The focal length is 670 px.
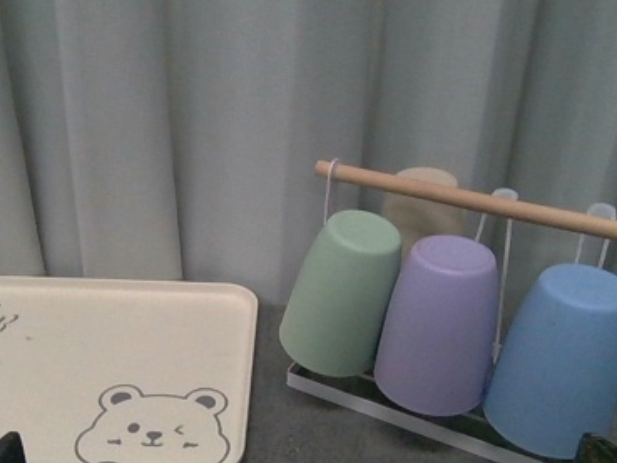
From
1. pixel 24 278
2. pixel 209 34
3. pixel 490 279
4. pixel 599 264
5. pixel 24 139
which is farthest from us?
pixel 24 278

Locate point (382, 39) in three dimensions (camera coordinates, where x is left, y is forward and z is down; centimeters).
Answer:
(-6.2, 61.1, -16.6)

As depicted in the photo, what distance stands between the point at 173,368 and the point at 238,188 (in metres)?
0.182

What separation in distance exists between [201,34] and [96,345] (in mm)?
292

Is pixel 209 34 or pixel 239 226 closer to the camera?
pixel 209 34

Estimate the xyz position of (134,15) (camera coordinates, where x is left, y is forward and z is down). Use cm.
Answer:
(14.3, 55.1, -17.6)

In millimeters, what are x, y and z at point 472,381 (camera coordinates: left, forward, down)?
(-108, 450, 101)

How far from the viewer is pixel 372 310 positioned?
46.5 centimetres

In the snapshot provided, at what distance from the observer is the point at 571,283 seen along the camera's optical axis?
41.4 centimetres

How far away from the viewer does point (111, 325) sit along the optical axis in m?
0.624

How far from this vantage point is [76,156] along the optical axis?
1.954 feet

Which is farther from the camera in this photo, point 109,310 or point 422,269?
point 109,310

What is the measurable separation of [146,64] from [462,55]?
10.39 inches

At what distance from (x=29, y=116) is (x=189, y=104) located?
0.155 metres

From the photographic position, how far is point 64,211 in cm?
65.6

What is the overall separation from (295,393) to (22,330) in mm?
272

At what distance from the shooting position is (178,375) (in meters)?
0.559

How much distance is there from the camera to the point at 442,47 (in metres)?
0.590

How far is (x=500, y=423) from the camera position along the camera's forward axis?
0.443 metres

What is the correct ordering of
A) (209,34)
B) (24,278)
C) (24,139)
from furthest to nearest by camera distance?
(24,278)
(24,139)
(209,34)

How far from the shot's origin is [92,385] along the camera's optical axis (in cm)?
54.1

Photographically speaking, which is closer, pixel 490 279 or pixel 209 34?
pixel 490 279

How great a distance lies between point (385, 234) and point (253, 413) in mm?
182
